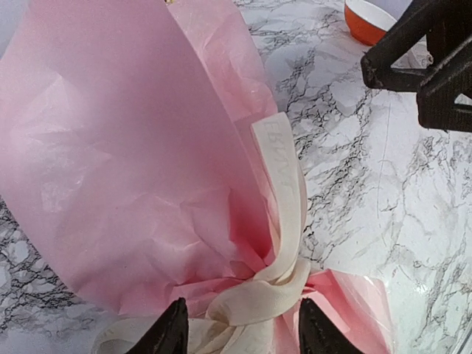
the cream ribbon at x=284, y=192 alignment move from the gripper axis (cm; positive means right and down):
[+2, -3]
remaining stroke from fingertips to the cream ribbon at x=284, y=192 (cm):
5
viewer distance to the knot at x=258, y=296 (cm):
12
